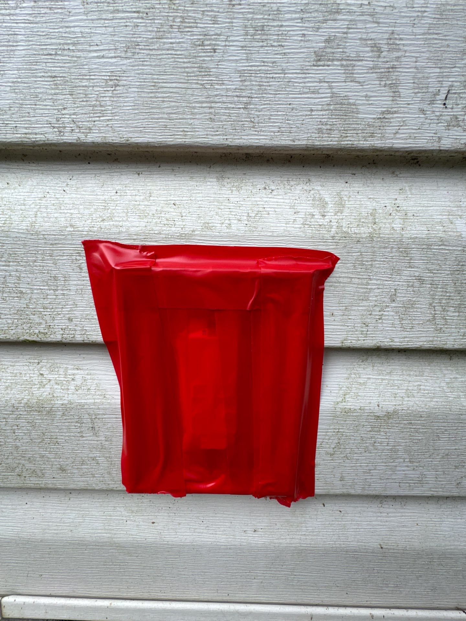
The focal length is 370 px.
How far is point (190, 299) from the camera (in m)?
0.244
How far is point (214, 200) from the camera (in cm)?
24.7
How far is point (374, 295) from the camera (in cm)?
25.3
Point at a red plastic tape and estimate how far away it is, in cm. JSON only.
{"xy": [215, 364], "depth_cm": 25.7}
